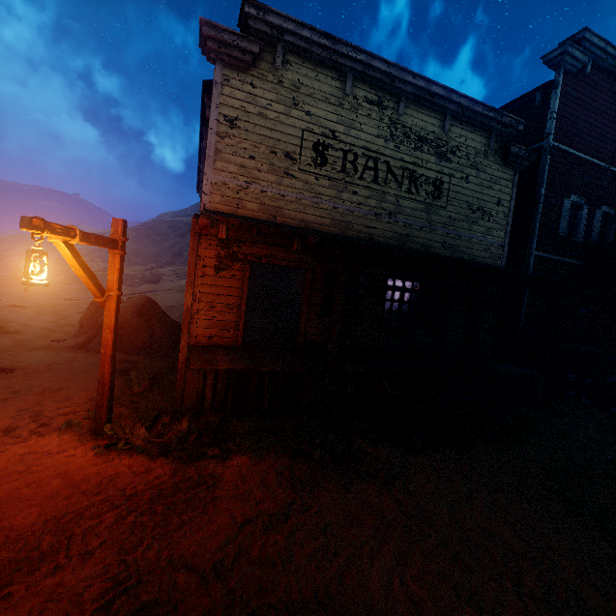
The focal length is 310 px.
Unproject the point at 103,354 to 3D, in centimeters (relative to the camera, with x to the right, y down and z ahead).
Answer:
(-315, 71, 477)

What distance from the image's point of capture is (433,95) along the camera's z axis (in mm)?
8954

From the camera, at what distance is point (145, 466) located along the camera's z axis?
4246 mm

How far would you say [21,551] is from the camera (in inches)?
111

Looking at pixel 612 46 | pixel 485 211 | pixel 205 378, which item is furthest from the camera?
pixel 612 46

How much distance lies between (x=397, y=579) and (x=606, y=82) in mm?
18010

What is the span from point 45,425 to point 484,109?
524 inches

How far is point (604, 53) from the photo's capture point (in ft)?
37.7

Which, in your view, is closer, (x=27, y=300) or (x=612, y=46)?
(x=612, y=46)

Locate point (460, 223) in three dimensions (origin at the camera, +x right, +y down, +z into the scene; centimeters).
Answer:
(495, -274, 1004)

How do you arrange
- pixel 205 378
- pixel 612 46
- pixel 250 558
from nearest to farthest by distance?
pixel 250 558
pixel 205 378
pixel 612 46

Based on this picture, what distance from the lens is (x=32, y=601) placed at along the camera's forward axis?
2.43 m

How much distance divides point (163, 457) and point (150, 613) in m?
2.20

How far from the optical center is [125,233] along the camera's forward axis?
15.6ft

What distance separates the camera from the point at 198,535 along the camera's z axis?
10.6ft

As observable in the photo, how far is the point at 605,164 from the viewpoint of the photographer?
12.4 m

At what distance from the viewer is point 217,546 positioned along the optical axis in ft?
10.2

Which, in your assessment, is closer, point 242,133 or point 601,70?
point 242,133

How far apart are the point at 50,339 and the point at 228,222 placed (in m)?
7.77

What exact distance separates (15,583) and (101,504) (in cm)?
97

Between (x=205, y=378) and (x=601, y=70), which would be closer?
(x=205, y=378)

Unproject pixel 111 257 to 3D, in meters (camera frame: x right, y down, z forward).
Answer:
(-2.98, -0.77, 4.69)

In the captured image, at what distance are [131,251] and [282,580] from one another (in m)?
45.2
